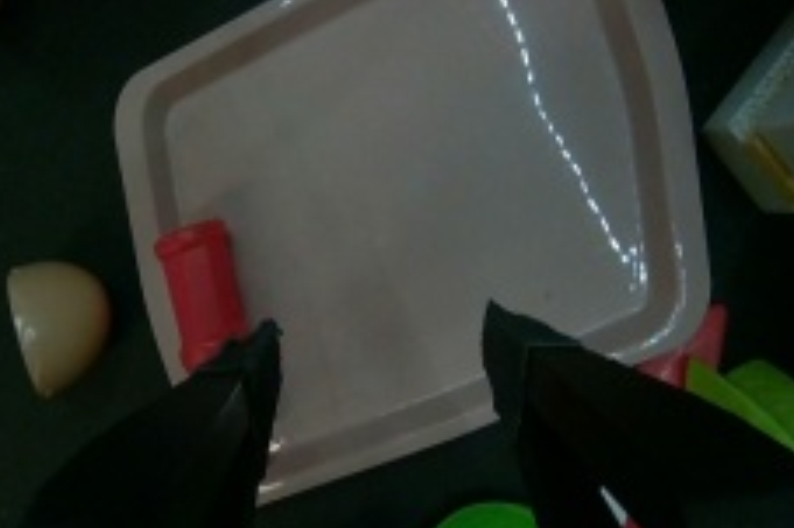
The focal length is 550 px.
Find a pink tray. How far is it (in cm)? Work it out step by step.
Pixel: (431, 127)
Edges: (144, 297), (681, 76)
Apparent span = sqrt((681 - 144)^2 + (297 - 76)^2) = 581 px
Real span ≈ 22.2 cm
Depth = focal length * real span / apparent span = 550 * 22.2 / 581 = 21.0 cm
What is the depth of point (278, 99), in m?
0.231
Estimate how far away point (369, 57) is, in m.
0.226
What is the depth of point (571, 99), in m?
0.217
